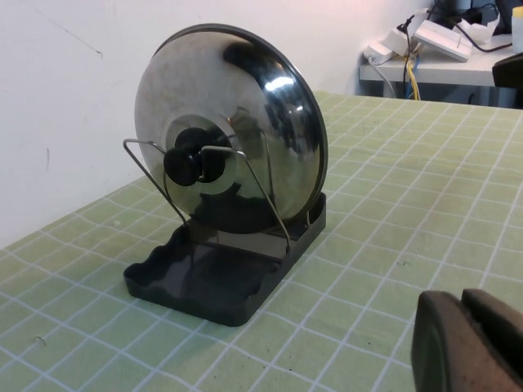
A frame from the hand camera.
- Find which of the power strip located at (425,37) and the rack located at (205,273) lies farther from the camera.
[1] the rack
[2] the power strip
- [2] the power strip
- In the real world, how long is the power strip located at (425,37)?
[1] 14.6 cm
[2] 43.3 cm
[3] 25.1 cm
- [1] 14.6 cm
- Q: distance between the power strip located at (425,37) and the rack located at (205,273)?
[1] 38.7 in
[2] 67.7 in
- [1] 38.7 in
